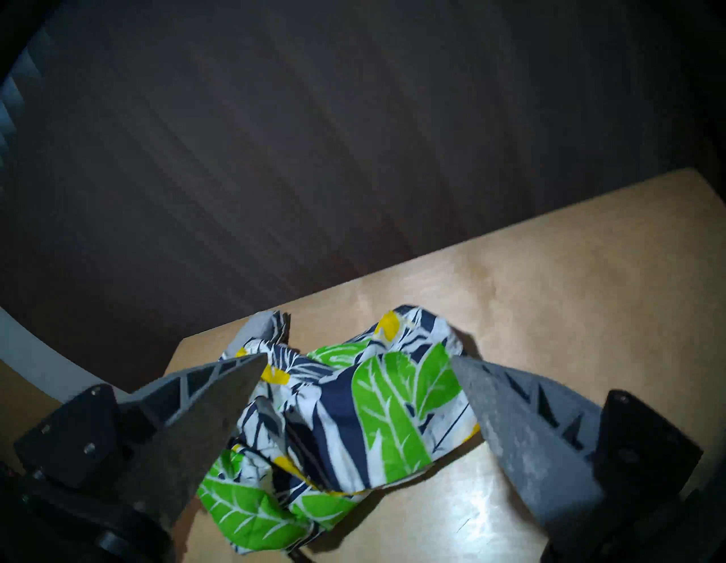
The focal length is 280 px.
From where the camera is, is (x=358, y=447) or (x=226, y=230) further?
(x=226, y=230)

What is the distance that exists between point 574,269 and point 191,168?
57.3 centimetres

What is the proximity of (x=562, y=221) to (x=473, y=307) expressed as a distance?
0.166 meters

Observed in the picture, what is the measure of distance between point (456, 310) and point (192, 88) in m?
0.470

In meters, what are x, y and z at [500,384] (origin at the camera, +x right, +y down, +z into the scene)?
(0.042, 0.031, 0.078)

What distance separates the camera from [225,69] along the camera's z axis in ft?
1.044

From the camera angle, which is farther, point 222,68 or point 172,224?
point 172,224

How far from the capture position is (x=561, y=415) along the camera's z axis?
0.209 ft

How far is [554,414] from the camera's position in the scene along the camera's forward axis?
0.066 meters

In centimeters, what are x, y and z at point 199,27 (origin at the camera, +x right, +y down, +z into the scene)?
(-20.2, -32.1, 27.5)

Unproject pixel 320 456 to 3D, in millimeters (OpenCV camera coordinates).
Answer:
(-38, 175, 259)

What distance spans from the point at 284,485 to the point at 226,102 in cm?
47.9

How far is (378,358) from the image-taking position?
11.62 inches

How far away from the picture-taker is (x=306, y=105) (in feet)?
1.163

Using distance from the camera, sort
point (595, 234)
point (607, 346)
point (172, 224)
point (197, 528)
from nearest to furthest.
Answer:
1. point (607, 346)
2. point (595, 234)
3. point (197, 528)
4. point (172, 224)

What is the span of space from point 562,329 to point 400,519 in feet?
0.803

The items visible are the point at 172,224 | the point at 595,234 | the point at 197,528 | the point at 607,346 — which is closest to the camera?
the point at 607,346

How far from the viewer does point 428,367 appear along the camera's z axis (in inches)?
9.88

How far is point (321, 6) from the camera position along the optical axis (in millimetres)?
265

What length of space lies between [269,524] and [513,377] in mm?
257

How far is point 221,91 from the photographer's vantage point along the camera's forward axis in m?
0.339

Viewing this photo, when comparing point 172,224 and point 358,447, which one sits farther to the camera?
point 172,224

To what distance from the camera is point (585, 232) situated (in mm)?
301
